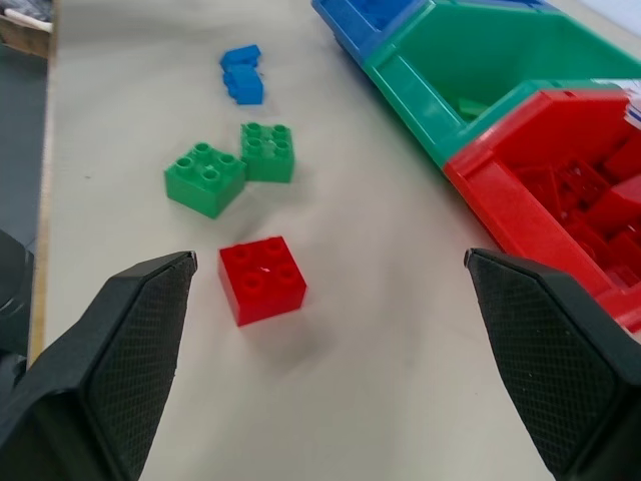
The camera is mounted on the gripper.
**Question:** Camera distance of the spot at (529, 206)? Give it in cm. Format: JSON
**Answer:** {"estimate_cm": 21.0}

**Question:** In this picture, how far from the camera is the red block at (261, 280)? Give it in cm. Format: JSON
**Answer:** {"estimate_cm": 17.1}

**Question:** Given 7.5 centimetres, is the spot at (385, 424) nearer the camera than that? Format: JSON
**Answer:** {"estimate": false}

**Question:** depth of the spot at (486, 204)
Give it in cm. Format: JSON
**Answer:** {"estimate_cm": 22.2}

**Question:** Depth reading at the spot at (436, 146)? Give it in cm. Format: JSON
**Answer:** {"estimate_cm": 24.9}

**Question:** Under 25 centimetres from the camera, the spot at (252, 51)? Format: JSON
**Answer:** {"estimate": false}

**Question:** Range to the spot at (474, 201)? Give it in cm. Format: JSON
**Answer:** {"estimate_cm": 22.8}

